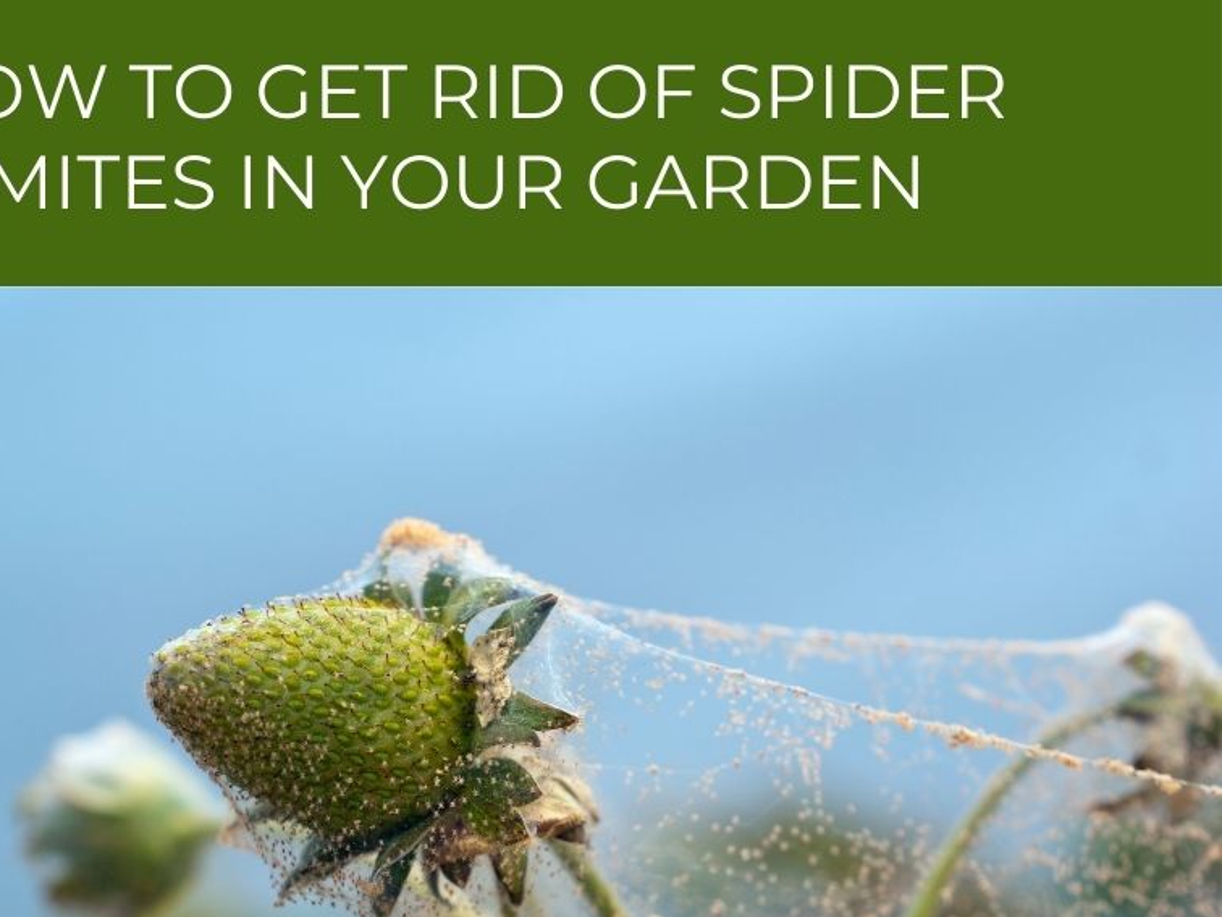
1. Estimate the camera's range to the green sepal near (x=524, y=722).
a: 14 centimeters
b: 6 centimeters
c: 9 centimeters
a
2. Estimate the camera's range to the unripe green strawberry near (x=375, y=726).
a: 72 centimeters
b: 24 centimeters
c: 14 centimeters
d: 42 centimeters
c
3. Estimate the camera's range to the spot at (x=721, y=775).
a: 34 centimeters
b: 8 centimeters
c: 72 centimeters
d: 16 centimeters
d
